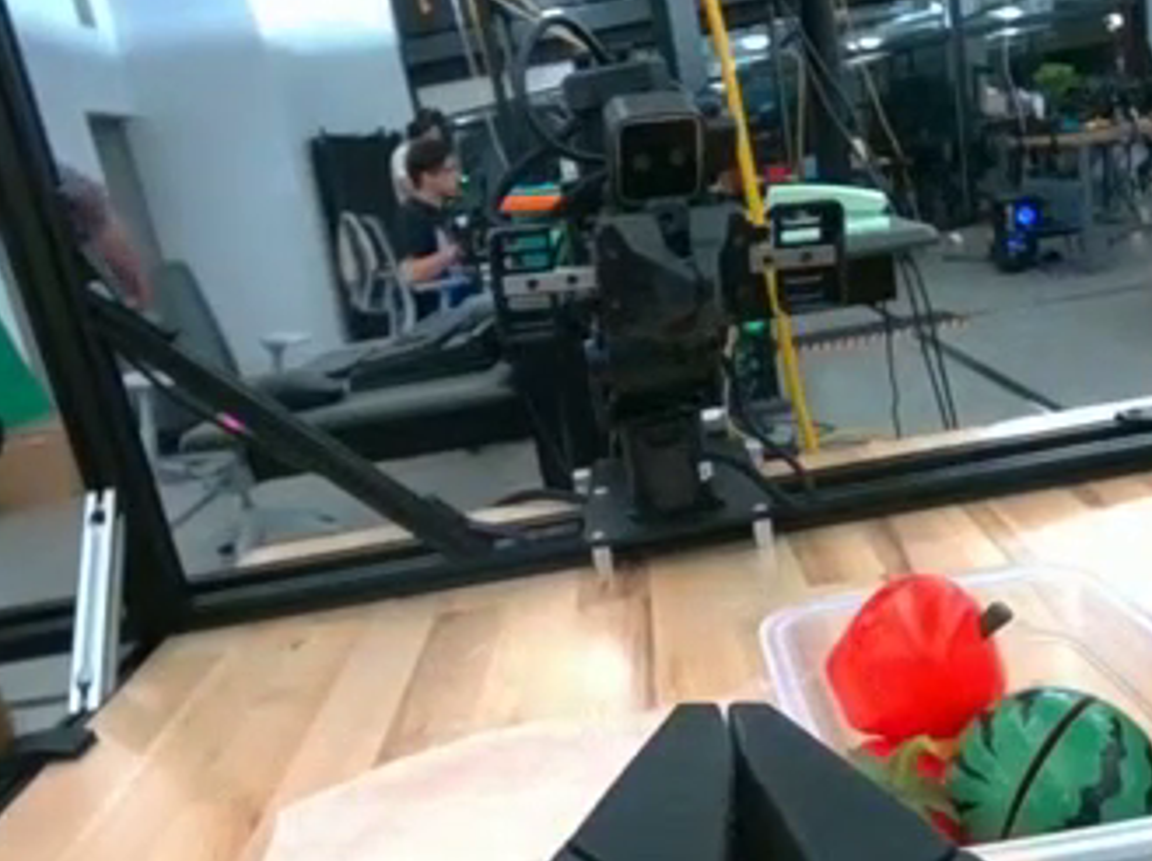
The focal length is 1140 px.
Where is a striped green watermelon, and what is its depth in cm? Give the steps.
Location: (1052, 771)
Opposite edges: (948, 777), (1148, 741)
Size in the image = sqrt((1148 - 948)**2 + (777 - 741)**2) = 203 px
Actual size ~ 5.7 cm
Distance from the camera = focal length * actual size / size in the image = 1140 * 5.7 / 203 = 32.0 cm
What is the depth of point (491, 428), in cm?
113.9
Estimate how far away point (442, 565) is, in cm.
77.5
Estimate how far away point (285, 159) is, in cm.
467.7
